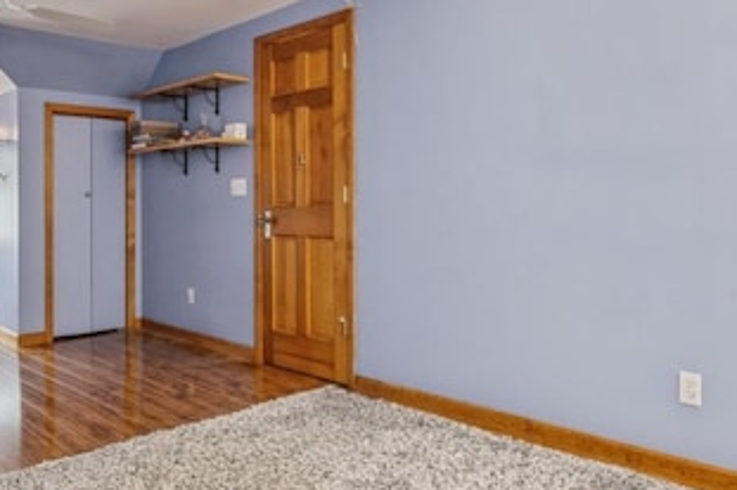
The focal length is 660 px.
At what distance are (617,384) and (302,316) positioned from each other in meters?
2.01

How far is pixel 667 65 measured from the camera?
2.75m

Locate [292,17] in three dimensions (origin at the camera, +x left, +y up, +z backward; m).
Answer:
(0.51, 1.50, -4.24)

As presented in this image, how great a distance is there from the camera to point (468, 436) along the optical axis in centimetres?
319

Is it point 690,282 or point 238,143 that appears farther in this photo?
point 238,143

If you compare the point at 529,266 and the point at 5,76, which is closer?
the point at 529,266

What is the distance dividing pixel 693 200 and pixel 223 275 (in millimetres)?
3217

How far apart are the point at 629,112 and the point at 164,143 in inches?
136

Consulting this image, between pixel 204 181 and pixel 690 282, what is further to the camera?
pixel 204 181

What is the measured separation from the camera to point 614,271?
2.93 m

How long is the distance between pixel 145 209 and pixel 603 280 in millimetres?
4000

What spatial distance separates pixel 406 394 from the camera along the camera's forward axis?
146 inches

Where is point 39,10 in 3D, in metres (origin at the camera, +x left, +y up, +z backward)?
(1.64, 1.17, -3.08)

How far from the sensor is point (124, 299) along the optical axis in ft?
18.5

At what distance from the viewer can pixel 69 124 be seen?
17.2 feet

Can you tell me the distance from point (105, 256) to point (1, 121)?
4.58 feet

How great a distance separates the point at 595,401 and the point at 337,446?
1.14 metres

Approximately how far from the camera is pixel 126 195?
18.5 ft

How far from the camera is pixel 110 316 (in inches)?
219

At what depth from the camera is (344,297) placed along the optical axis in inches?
157

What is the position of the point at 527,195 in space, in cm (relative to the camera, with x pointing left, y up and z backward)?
(-73, 24, -319)
